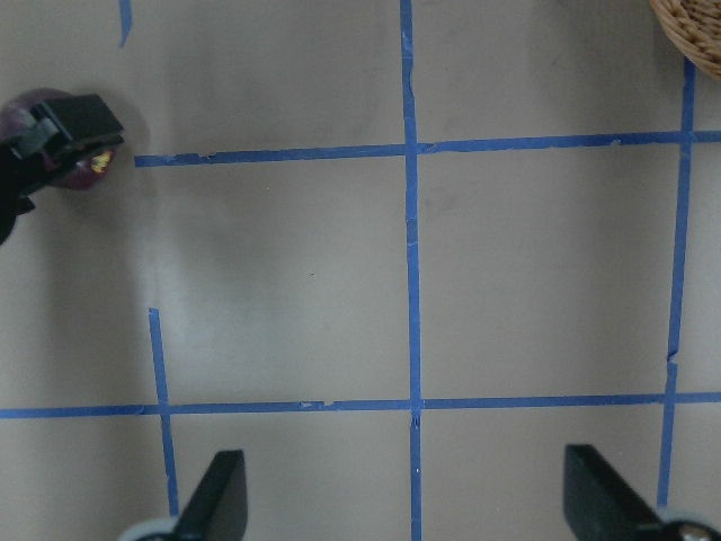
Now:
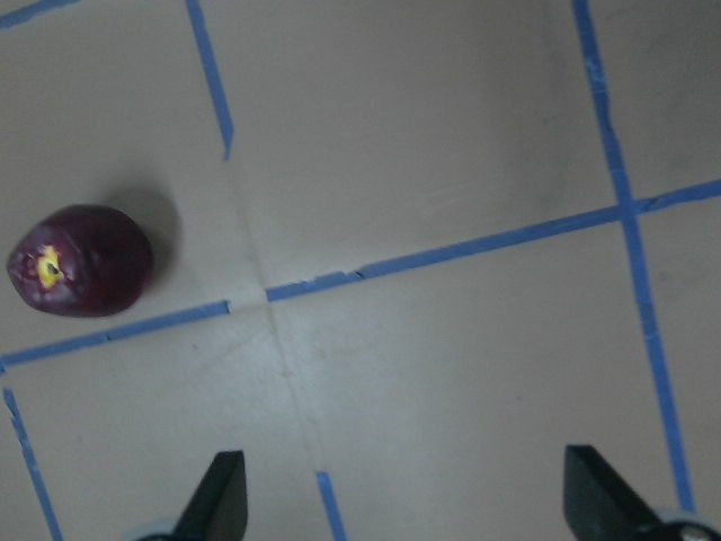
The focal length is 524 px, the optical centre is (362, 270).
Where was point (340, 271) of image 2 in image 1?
[196, 153]
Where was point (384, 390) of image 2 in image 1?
[215, 252]
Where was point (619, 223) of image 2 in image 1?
[403, 157]
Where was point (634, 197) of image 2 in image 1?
[418, 141]
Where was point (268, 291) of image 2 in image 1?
[137, 158]
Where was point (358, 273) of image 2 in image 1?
[210, 157]
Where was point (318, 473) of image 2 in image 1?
[153, 310]
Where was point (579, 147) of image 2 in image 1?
[386, 95]
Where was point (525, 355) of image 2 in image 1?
[323, 243]
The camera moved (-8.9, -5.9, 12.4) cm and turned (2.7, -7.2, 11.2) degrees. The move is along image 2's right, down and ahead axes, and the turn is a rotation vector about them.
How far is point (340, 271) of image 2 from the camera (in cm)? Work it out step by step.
In image 1: (196, 153)
Lens distortion: small
Corrected for the turn = (196, 153) rotated by (-2.7, 7.2, -11.2) degrees = (250, 209)
Parallax in x = 250 − 340 = -90 px
Pixels from centre = 250 − 362 = -112 px
Depth = (focal length × move right − pixels from centre × move ahead) ÷ parallax = (524 × (-8.9) − (-112) × 12.4) ÷ (-90) = (-4663.6 − (-1388.8)) ÷ (-90) = -3274.8 ÷ (-90) = 36.4 cm
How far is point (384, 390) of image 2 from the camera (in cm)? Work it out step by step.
In image 1: (215, 252)
Lens distortion: small
Corrected for the turn = (215, 252) rotated by (-2.7, 7.2, -11.2) degrees = (285, 299)
Parallax in x = 285 − 384 = -99 px
Pixels from centre = 285 − 362 = -77 px
Depth = (focal length × move right − pixels from centre × move ahead) ÷ parallax = (524 × (-8.9) − (-77) × 12.4) ÷ (-99) = (-4663.6 − (-954.8)) ÷ (-99) = -3708.8 ÷ (-99) = 37.5 cm
